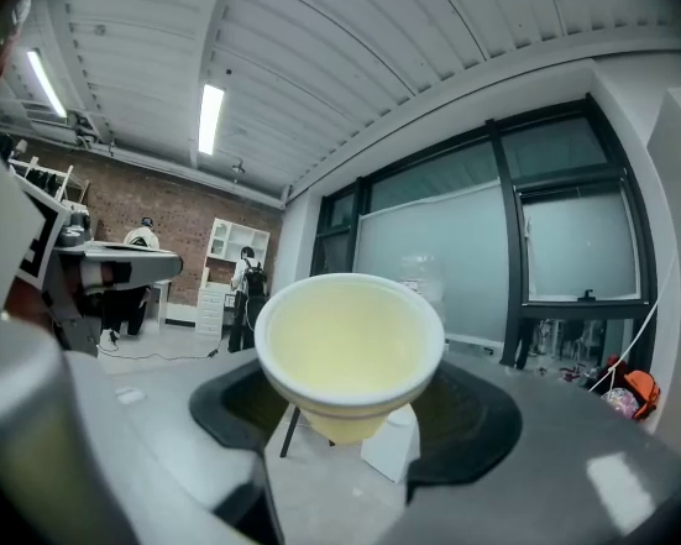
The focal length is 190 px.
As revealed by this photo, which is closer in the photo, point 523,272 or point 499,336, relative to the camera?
point 523,272

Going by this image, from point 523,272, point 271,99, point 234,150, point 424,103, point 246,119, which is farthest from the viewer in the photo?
point 234,150

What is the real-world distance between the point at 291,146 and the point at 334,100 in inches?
38.63

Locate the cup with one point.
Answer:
[349,354]

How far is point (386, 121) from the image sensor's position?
151.8cm

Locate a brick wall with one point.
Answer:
[126,209]

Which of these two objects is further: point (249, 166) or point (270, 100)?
point (249, 166)

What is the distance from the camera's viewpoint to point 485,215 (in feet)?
3.749

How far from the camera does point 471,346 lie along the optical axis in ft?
3.783

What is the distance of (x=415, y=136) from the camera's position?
1.441 meters

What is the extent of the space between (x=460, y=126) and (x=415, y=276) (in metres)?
1.496

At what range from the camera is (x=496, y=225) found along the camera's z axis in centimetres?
107.6

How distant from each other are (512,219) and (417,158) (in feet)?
3.942

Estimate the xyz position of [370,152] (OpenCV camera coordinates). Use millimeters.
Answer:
(321, -1333, 1811)

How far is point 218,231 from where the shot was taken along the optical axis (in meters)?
2.826

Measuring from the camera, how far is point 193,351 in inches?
75.01

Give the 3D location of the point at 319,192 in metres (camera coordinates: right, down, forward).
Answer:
(-0.361, -1.334, 2.922)

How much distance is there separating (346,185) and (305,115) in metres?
1.162

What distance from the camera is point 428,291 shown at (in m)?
0.859
